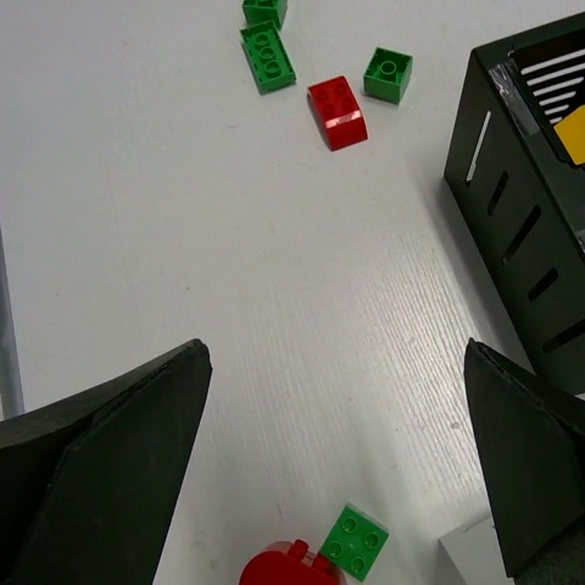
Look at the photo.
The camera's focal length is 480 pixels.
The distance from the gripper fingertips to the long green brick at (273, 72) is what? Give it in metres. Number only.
0.334
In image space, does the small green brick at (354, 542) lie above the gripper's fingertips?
no
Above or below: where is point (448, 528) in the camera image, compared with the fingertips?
below
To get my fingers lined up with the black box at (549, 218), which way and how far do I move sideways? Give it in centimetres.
right by 10.2
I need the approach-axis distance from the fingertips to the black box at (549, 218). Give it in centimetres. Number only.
10.0
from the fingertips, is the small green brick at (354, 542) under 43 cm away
yes
